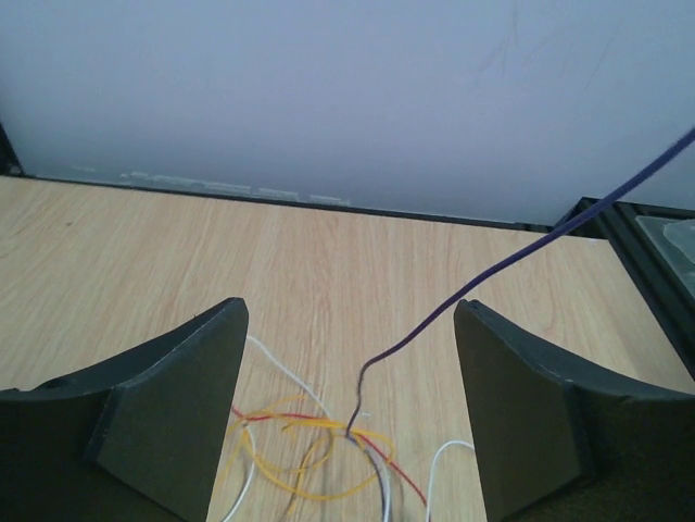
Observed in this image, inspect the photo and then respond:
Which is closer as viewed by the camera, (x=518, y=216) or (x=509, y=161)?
(x=509, y=161)

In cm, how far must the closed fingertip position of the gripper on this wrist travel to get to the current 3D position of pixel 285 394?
19.2

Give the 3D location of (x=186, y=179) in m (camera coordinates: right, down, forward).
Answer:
(-0.204, -0.106, 0.540)

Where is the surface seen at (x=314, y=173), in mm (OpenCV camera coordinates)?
(-41, -112, 532)

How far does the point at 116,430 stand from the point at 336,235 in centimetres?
38.9

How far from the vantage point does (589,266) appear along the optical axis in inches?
18.40

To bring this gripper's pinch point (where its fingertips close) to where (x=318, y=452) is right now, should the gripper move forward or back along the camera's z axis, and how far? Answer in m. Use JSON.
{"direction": "forward", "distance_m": 0.143}

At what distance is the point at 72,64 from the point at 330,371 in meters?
0.413

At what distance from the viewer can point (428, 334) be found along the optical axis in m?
0.375

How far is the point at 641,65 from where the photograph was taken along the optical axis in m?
0.436

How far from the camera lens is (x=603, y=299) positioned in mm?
434

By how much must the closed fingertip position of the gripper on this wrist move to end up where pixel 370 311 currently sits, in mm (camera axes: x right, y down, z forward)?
(28, 25, 235)

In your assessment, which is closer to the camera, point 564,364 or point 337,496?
point 564,364

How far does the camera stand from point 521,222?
58.2 centimetres

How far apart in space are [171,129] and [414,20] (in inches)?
11.52

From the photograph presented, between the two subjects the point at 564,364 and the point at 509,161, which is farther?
the point at 509,161

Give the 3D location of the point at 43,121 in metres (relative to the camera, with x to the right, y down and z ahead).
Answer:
(-0.347, -0.163, 0.483)

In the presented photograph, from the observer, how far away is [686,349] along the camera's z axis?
0.394 meters

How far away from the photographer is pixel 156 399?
0.082 meters

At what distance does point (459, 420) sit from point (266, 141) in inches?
14.38

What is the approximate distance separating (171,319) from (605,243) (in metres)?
0.481

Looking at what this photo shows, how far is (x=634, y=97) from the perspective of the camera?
1.505 ft

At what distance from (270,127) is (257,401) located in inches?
12.30

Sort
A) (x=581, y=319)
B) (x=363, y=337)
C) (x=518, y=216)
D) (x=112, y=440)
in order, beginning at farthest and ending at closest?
1. (x=518, y=216)
2. (x=581, y=319)
3. (x=363, y=337)
4. (x=112, y=440)

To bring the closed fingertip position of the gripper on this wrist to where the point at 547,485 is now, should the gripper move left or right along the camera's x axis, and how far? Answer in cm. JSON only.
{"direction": "right", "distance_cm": 4.3}

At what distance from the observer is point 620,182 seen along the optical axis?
537mm

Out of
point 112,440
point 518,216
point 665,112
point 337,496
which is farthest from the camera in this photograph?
point 518,216
